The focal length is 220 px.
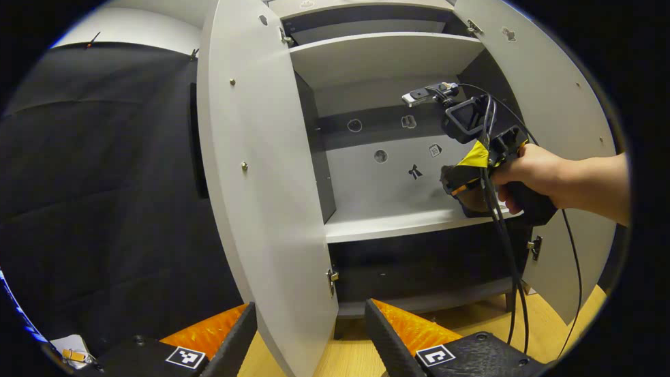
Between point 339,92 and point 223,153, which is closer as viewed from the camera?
point 223,153

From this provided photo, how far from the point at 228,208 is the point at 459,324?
58.8cm

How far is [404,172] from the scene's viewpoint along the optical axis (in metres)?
0.610

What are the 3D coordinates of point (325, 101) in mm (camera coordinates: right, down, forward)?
(-24, -300, 616)

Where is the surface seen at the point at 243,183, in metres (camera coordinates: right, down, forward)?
(-0.076, -0.006, 0.171)

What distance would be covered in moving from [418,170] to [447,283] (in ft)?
1.183

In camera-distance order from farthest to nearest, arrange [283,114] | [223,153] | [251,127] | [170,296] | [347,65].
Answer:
[170,296], [347,65], [283,114], [251,127], [223,153]

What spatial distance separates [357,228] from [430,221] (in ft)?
0.467

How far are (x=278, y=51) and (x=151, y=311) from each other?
1.026 metres

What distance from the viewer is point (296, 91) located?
0.364 m

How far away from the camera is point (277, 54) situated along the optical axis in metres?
0.294

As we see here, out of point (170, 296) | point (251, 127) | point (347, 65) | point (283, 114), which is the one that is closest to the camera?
point (251, 127)

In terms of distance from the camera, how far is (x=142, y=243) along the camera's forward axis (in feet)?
1.738

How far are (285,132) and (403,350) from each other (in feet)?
0.959

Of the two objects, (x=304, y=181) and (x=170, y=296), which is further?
(x=170, y=296)

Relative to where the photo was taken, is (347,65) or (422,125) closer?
(347,65)

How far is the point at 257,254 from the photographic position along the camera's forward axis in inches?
6.77

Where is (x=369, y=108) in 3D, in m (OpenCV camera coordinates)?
(0.104, -0.273, 0.606)

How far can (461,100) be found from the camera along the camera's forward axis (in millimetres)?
550

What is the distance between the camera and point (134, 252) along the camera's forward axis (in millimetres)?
499

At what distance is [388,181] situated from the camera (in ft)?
2.025

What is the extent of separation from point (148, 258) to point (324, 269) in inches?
27.47

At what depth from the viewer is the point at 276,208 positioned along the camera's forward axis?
0.737ft
